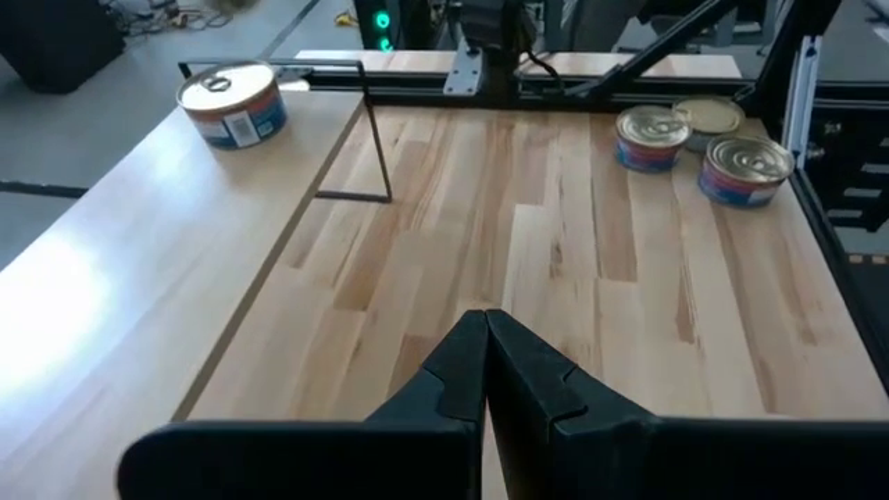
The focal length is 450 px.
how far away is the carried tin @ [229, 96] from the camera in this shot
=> Its depth is about 15.2 in.
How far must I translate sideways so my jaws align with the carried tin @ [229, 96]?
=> 7.8 in left, approximately.
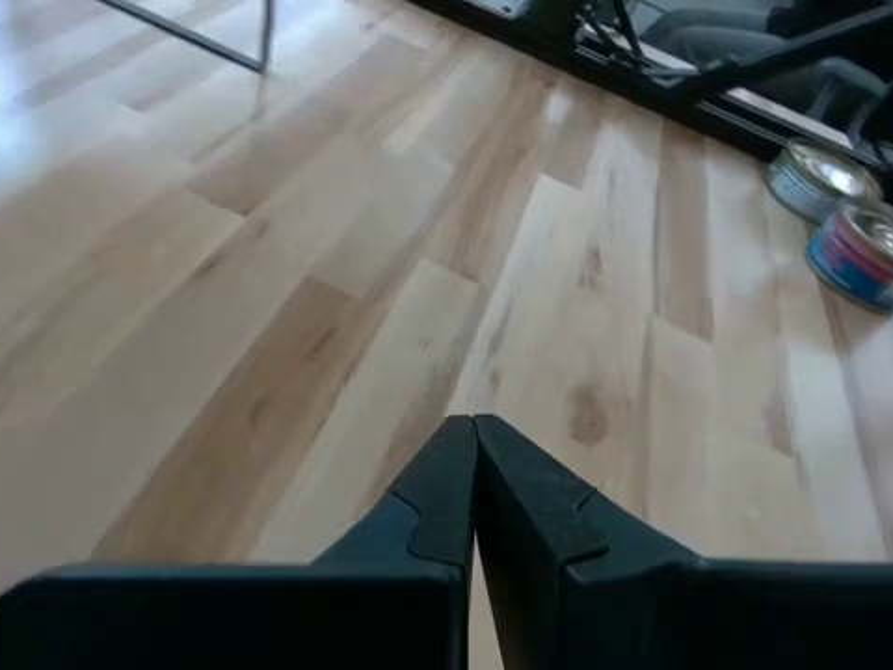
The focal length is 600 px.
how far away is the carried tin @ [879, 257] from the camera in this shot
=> Its depth is about 16.3 in.
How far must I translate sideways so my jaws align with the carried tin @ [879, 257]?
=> 12.1 in right, approximately.
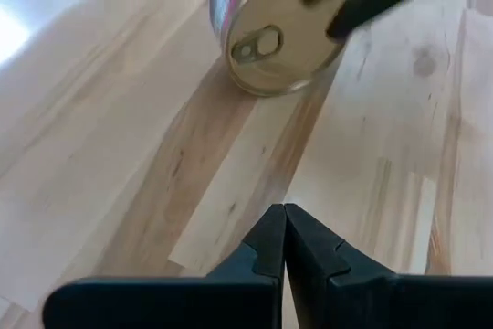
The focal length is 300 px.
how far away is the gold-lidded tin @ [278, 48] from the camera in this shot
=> Its depth is about 7.4 in.
